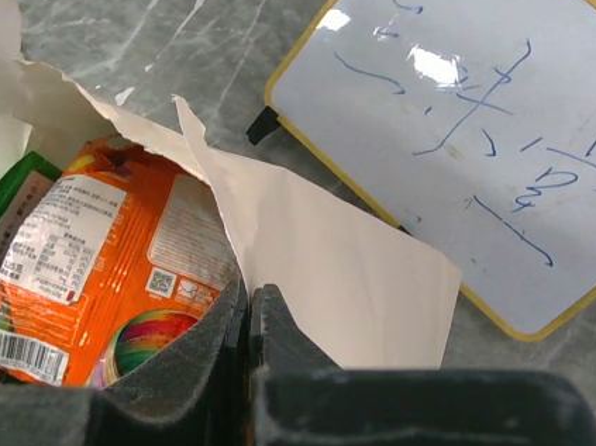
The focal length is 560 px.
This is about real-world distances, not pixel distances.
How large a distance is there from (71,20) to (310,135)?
271mm

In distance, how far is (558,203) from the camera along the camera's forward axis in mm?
407

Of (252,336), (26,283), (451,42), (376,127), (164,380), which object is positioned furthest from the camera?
(376,127)

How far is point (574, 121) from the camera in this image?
0.393 m

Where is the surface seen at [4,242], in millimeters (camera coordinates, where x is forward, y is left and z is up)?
(271, 147, -10)

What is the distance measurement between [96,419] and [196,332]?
72mm

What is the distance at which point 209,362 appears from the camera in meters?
0.088

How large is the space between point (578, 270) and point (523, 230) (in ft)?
0.158

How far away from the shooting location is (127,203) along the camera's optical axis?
0.261 m

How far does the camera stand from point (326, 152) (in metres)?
0.461

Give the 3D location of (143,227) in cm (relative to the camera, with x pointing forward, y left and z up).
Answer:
(25.9, 7.3, -0.2)

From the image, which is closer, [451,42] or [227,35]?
[451,42]

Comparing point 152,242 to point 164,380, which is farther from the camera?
point 152,242

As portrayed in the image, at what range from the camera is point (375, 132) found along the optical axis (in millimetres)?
443

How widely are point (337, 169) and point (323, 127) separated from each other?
0.120 ft

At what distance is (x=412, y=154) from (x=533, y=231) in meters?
0.106

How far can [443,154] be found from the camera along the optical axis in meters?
0.429

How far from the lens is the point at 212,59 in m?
0.518

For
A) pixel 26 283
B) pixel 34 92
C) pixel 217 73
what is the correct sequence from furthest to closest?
pixel 217 73
pixel 34 92
pixel 26 283

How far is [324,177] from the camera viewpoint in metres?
0.489

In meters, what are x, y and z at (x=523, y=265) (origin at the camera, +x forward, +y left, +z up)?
(0.424, -0.170, -0.032)

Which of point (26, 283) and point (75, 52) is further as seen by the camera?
point (75, 52)

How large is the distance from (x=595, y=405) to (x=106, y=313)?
395 millimetres
